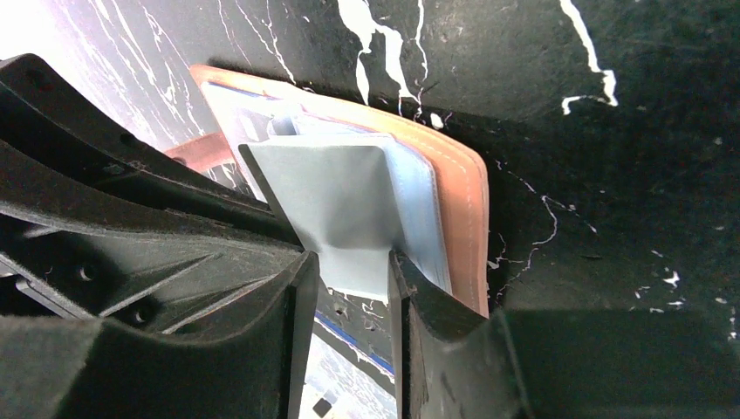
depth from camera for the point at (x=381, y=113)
10.9 cm
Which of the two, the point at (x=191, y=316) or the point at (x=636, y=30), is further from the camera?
the point at (x=191, y=316)
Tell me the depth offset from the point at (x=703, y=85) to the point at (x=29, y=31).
40.2 cm
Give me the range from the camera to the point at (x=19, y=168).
11.2 cm
